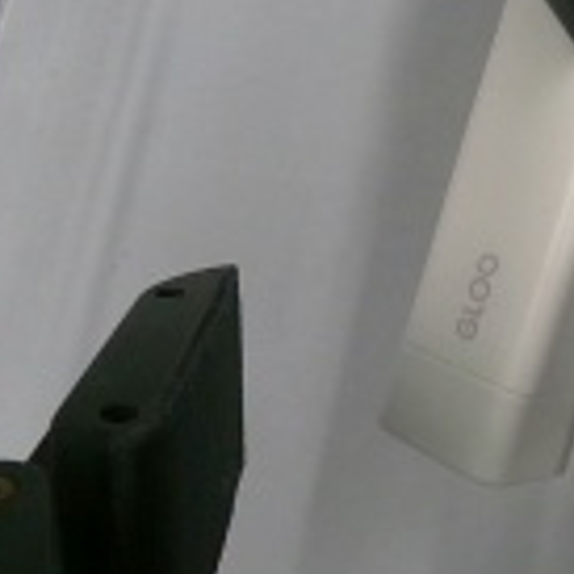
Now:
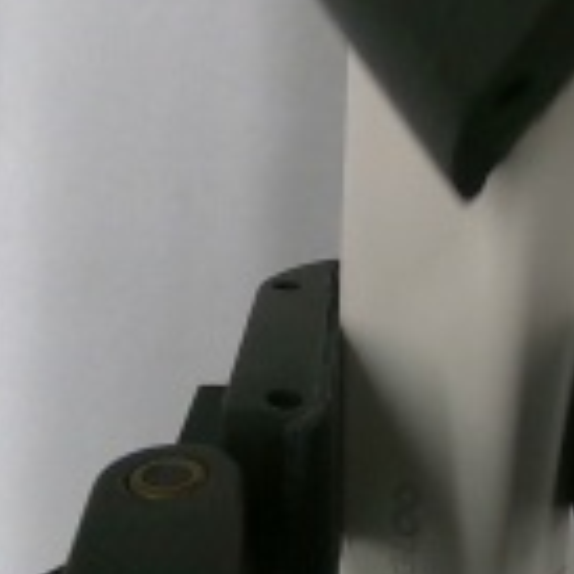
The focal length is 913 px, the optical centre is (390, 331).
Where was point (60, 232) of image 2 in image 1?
[193, 218]
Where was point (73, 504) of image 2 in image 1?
hidden
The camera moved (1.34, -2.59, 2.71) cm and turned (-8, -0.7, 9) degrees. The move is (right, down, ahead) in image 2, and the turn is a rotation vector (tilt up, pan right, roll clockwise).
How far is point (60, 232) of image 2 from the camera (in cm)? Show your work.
Match in image 1: (193, 218)
Lens distortion: small
With the camera's turn undone = (193, 218) rotated by (8, 0.7, -9) degrees = (174, 119)
Disparity in x = 174 - 60 = 114 px
Pixels from centre = 174 - 390 = -216 px
Depth = (focal length * move right - pixels from centre * move ahead) / disparity = (913 * 1.34 - (-216) * 2.71) / 114 = (1223.42 - (-585.36)) / 114 = 1808.78 / 114 = 15.9 cm
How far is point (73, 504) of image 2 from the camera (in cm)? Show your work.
Match in image 1: hidden, so can't triangulate
Depth by eye ≈ 15.7 cm
